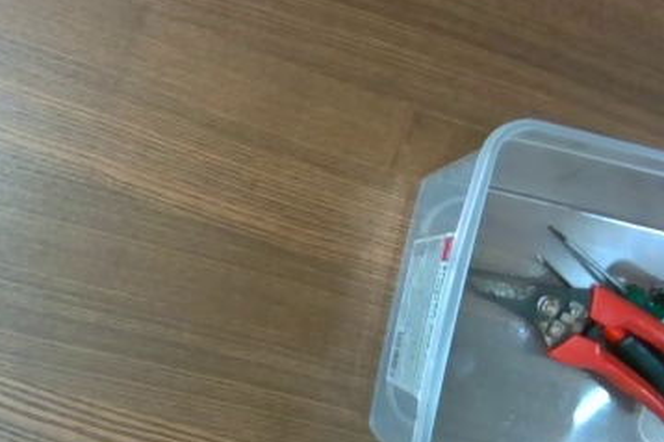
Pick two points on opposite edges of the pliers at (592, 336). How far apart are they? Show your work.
Physical size ≈ 4.8 cm
Edge pixels: (575, 365), (617, 295)
Size in the image = √((617 − 575)² + (365 − 295)²) = 82 px
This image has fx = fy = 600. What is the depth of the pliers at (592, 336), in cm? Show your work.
Distance = focal length × physical size ÷ size in the image = 600 × 4.8 ÷ 82 = 35.1 cm
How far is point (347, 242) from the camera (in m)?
0.358
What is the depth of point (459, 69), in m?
0.357
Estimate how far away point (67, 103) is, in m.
0.333
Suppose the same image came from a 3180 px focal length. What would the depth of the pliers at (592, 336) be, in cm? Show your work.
Distance = focal length × physical size ÷ size in the image = 3180 × 4.8 ÷ 82 = 186.1 cm
